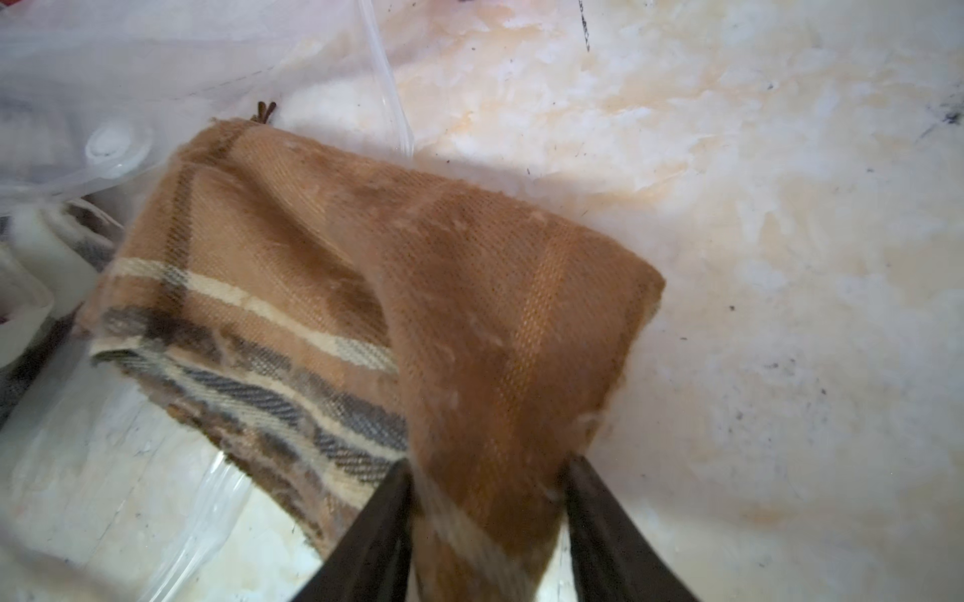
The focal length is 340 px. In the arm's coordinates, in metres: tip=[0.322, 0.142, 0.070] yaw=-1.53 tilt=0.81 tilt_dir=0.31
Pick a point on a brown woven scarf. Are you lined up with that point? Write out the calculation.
Brown woven scarf: at (353, 312)
Spot straight below the gripper: (485, 488)
Error right in the picture ≈ -0.046 m
Error up in the picture ≈ 0.050 m
Picture right, in the arm's axes = (cos(yaw), sin(yaw)) = (cos(-1.53), sin(-1.53)) = (0.041, -0.999)
Picture up, in the arm's axes = (-sin(yaw), cos(yaw)) = (0.999, 0.041)
Move = error right · picture right + error up · picture up = -0.046 · (0.041, -0.999) + 0.050 · (0.999, 0.041) = (0.048, 0.048) m
Goal = tip + move = (0.322, 0.142) + (0.048, 0.048) = (0.370, 0.190) m
Distance to move = √(0.048² + 0.048²) = 0.068 m
Lined up (within 0.02 m)? 0.068 ≥ 0.02, so no
